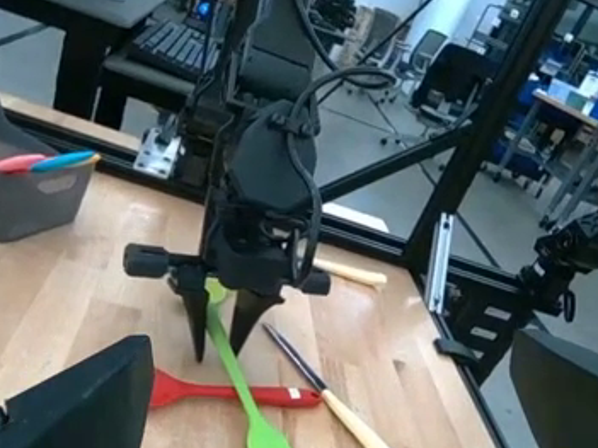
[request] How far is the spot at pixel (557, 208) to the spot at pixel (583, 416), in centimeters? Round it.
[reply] 522 cm.
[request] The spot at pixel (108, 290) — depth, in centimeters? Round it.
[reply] 53 cm.
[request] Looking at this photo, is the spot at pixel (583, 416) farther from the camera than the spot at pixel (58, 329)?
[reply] No.
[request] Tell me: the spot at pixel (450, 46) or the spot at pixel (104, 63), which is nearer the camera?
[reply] The spot at pixel (104, 63).
